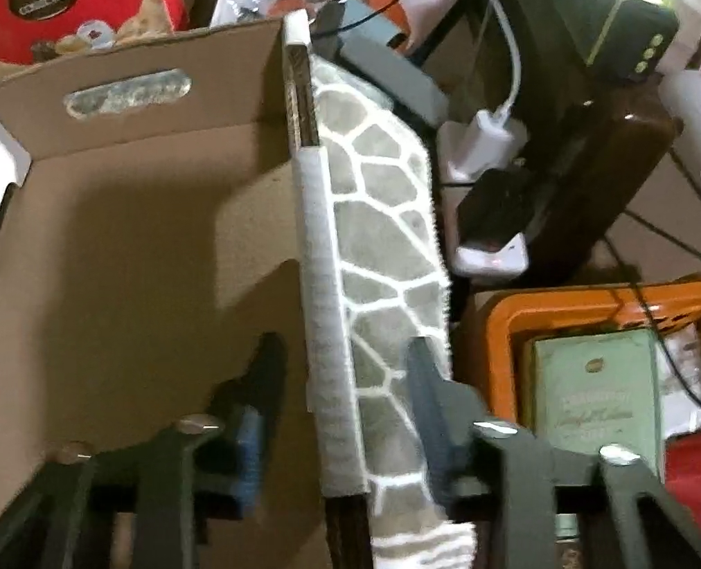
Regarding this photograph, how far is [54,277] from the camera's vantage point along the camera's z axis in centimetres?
16.3

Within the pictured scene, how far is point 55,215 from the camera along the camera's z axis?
0.18 metres

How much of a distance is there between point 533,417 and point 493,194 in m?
0.17

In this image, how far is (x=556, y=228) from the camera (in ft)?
1.12

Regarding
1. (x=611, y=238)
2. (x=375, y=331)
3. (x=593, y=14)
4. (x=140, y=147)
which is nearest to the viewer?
(x=375, y=331)

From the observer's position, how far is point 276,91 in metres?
0.18

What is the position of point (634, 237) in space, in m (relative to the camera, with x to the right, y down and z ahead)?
(0.305, -0.042, 0.384)

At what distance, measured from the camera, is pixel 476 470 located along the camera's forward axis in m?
0.08

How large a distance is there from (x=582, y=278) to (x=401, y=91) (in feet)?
0.91

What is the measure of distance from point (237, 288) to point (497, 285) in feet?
0.89

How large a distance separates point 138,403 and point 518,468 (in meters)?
0.13

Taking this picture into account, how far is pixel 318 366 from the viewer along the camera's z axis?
0.304 ft

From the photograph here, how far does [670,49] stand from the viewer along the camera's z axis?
452 mm

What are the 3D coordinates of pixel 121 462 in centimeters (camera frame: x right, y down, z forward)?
(-4.4, 3.6, 7.1)

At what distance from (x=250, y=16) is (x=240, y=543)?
1.805ft

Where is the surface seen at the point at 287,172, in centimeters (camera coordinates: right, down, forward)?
(-2.8, -5.0, 18.5)

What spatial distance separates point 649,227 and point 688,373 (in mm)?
205

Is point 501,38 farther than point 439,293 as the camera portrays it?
Yes

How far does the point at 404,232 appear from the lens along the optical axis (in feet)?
0.61

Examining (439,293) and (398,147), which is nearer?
(439,293)

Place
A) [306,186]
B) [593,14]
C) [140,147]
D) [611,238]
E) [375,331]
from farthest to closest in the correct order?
[611,238]
[593,14]
[140,147]
[375,331]
[306,186]

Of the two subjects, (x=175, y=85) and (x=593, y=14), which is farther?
(x=593, y=14)

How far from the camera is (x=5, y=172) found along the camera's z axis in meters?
0.17
